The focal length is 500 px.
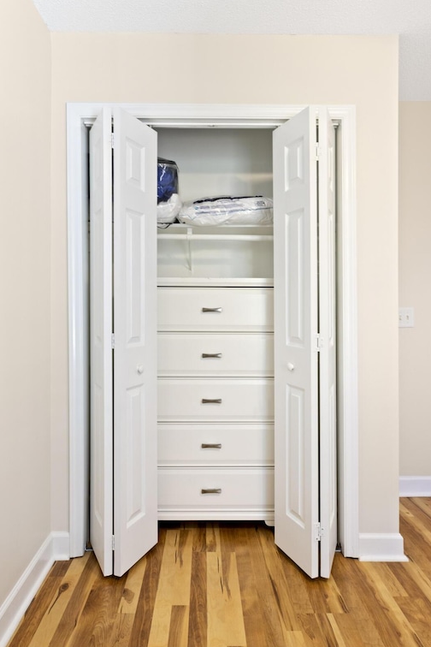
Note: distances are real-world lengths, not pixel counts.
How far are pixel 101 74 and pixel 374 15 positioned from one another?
1283 mm

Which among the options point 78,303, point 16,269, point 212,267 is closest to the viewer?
point 16,269

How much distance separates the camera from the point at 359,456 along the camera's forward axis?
244 centimetres

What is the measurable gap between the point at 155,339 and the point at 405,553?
1.62m

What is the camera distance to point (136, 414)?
7.61 ft

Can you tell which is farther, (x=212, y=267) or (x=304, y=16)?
(x=212, y=267)

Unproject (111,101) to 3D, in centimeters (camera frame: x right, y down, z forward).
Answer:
(-50, -107, 239)

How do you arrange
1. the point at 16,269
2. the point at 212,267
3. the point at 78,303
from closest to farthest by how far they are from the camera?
the point at 16,269 → the point at 78,303 → the point at 212,267

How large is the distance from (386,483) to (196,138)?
230cm

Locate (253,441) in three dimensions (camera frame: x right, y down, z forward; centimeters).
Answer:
(20, 63, 270)

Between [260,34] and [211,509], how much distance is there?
2.41m

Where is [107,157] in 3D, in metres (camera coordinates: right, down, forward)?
(-0.46, -0.71, 2.12)

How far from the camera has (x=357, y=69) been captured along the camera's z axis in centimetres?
240

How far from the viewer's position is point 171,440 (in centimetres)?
269

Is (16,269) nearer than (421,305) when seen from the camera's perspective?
Yes

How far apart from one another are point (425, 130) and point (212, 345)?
2052mm

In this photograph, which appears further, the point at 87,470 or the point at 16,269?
the point at 87,470

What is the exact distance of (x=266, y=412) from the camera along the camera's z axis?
8.89 ft

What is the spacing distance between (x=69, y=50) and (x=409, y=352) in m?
2.64

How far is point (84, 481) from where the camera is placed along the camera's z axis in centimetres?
241

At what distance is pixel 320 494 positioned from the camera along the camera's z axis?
7.29ft

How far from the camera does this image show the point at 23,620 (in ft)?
6.24

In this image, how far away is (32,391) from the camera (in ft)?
7.00
